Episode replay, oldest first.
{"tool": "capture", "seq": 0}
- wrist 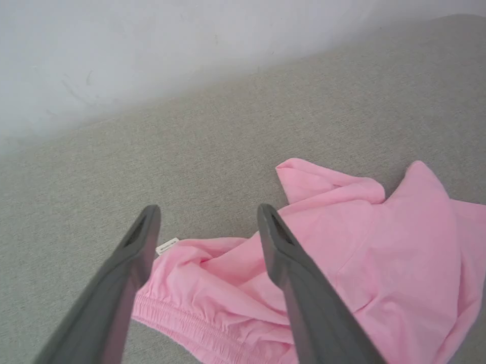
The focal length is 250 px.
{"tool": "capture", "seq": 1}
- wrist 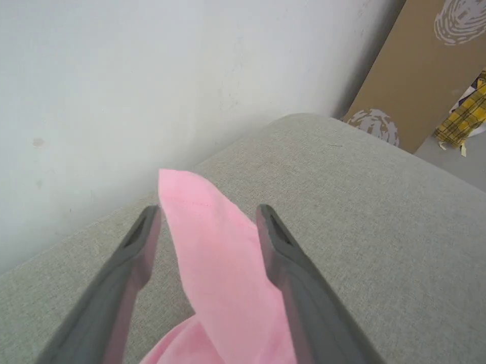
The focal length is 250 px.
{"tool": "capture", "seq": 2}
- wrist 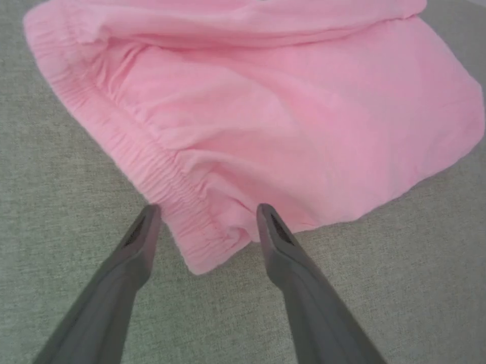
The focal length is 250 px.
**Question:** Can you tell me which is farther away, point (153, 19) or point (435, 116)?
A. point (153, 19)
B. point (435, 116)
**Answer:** B

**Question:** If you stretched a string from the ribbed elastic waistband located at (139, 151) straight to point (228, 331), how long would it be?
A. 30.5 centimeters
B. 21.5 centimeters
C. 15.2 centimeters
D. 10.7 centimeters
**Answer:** D

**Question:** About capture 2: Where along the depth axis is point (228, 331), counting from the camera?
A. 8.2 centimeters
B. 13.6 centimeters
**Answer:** B

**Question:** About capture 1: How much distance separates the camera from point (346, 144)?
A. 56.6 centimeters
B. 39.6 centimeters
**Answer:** B

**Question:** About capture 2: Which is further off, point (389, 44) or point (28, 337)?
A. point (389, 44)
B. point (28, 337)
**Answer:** A

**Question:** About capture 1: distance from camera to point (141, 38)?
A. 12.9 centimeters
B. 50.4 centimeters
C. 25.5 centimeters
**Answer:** C

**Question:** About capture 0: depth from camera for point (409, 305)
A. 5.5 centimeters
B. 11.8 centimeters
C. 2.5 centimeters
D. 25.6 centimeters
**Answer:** D

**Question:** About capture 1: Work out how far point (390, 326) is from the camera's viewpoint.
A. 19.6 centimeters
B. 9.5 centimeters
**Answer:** A

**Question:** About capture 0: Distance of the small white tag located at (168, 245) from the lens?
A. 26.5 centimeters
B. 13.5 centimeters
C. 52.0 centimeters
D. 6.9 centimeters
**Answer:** A

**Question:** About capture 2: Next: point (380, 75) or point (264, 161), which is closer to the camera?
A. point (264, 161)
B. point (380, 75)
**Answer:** A

